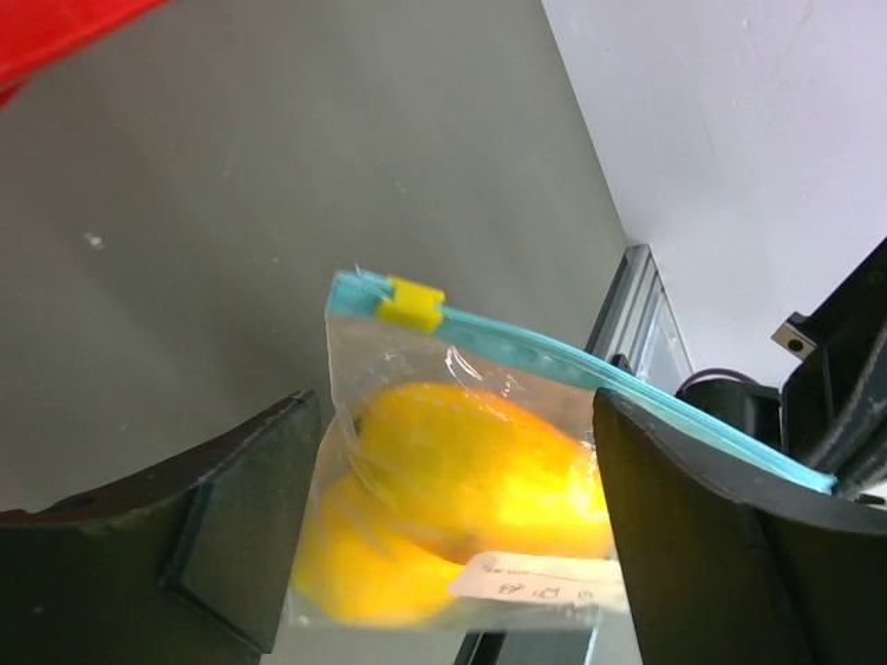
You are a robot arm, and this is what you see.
sideways move needed to align with the yellow slider near x=410, y=302 (inches)? Tell me briefly.
It comes to 0.5 in left.

Is the tool tip left of the yellow lemon near x=362, y=568? Write 1 for yes and 0 for no.
0

how far forward along the approach axis is the yellow slider near x=410, y=302 relative to the finger tips
(Unit: inches) Tell me briefly.
Close to 0.8 in.

Looking at this photo, what's the depth of the yellow lemon near x=362, y=568 (inches)? Tell me briefly.
Depth: 6.7 in.

